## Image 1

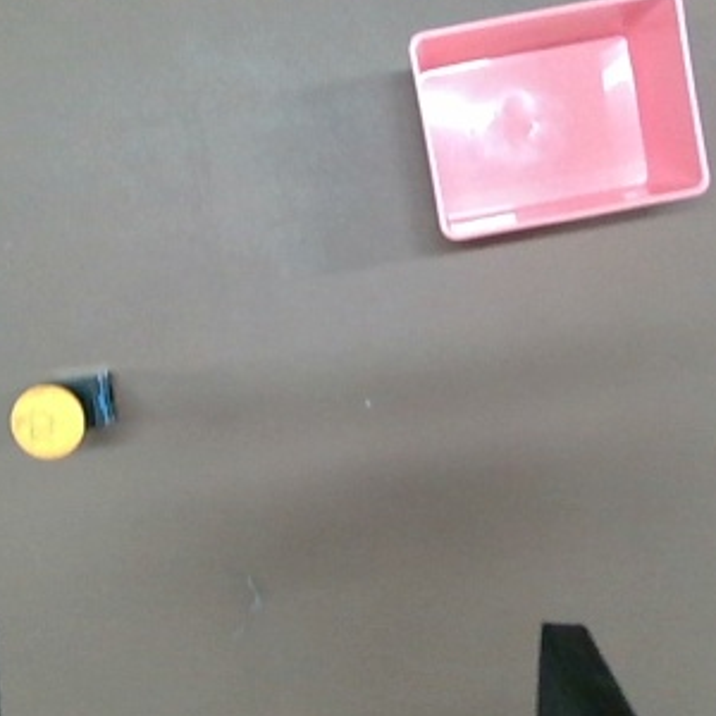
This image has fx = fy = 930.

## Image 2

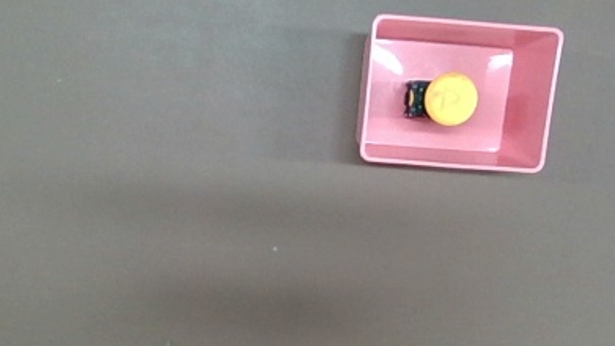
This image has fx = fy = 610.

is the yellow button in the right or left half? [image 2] Right
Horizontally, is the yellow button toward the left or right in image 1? Left
